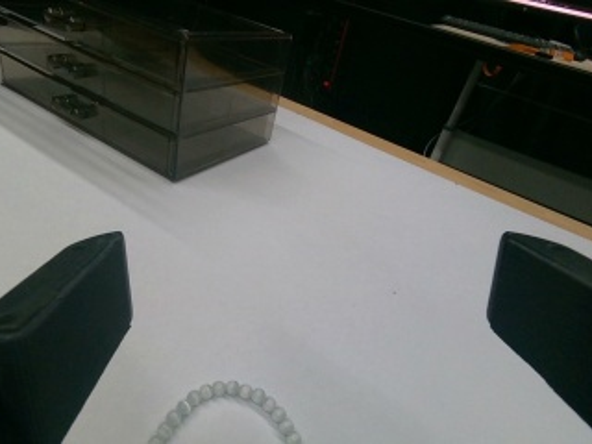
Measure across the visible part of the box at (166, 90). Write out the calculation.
Physical size ~ 25.3 cm
Edges: (10, 88), (278, 93)
Apparent size = sqrt((278 - 10)**2 + (93 - 88)**2) = 268 px
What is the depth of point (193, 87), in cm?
27.5
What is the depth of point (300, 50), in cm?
156.6
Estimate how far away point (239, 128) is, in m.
0.35
